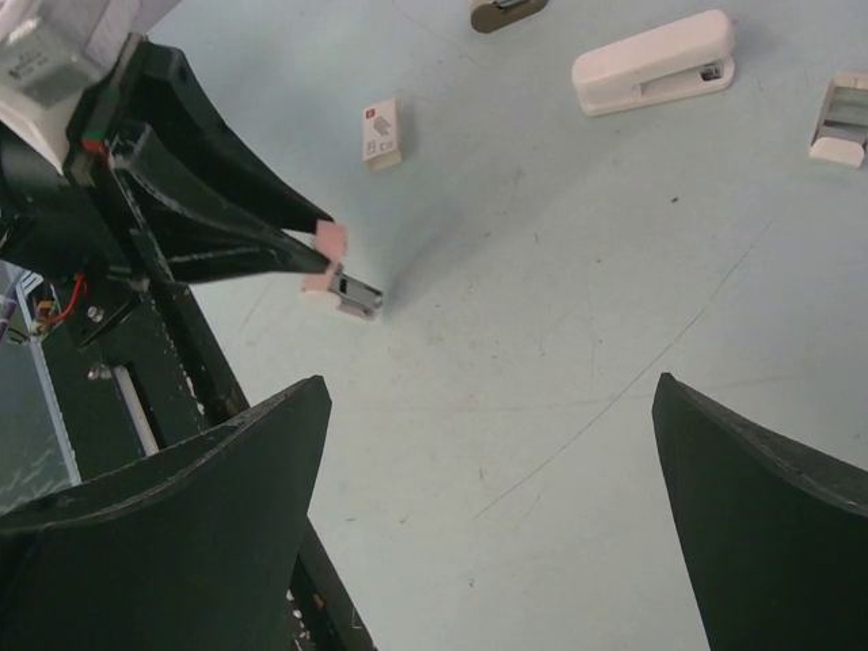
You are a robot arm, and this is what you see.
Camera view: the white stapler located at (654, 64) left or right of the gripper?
right

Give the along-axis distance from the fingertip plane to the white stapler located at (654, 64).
approx. 11 inches

